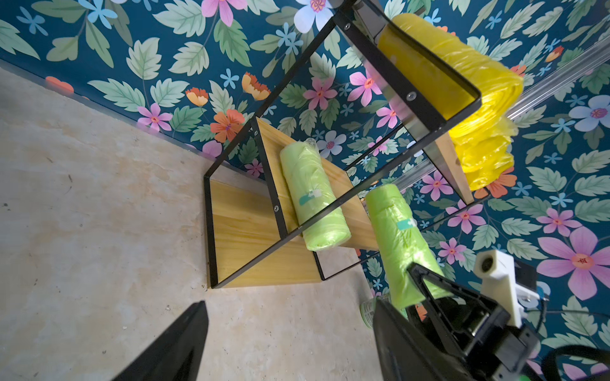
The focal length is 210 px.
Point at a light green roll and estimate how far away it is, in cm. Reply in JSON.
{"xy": [403, 246], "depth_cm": 23.8}
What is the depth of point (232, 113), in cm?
45.3
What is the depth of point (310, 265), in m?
0.518
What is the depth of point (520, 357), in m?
0.175
